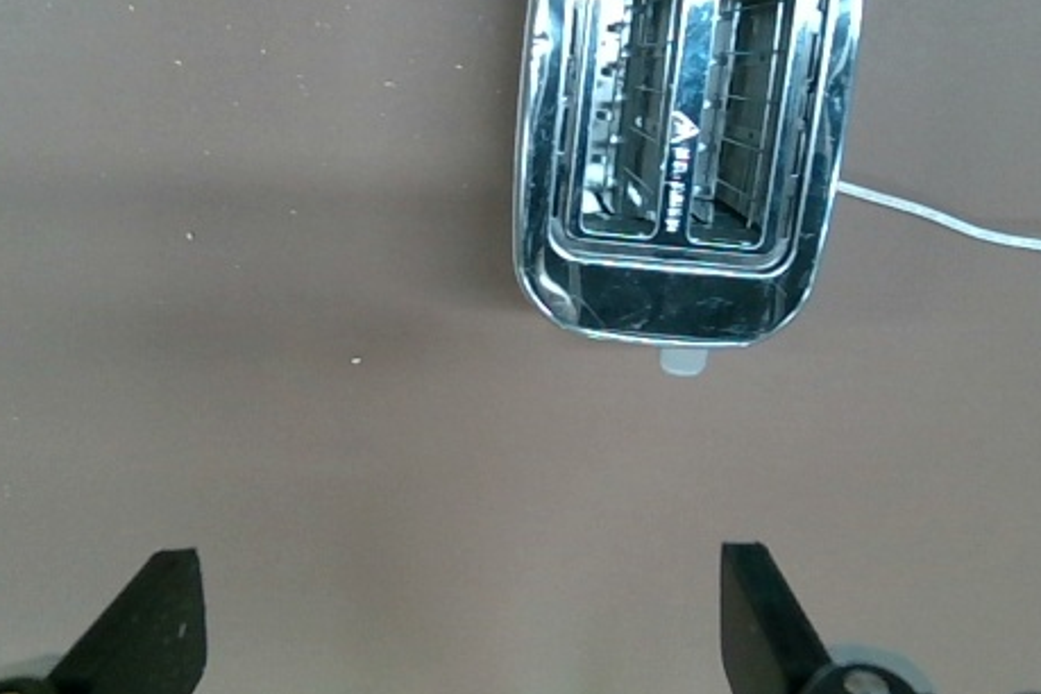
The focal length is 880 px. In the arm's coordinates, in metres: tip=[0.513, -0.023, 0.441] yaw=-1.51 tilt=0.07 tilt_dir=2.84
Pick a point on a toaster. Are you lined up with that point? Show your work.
Toaster: at (692, 123)
Spot straight below the gripper: (514, 210)
Gap right in the picture ≈ 0.089 m
Gap up in the picture ≈ 0.067 m
Picture right, in the arm's axes = (cos(yaw), sin(yaw)) = (cos(-1.51), sin(-1.51)) = (0.061, -0.998)
Picture up, in the arm's axes = (-sin(yaw), cos(yaw)) = (0.998, 0.061)
Move = gap right · picture right + gap up · picture up = 0.089 · (0.061, -0.998) + 0.067 · (0.998, 0.061) = (0.072, -0.085) m
New position = tip + move = (0.513, -0.023) + (0.072, -0.085) = (0.585, -0.108) m
Length of the move = √(0.072² + (-0.085)²) = 0.111 m
Lined up (within 0.02 m)? 0.111 ≥ 0.02, so no
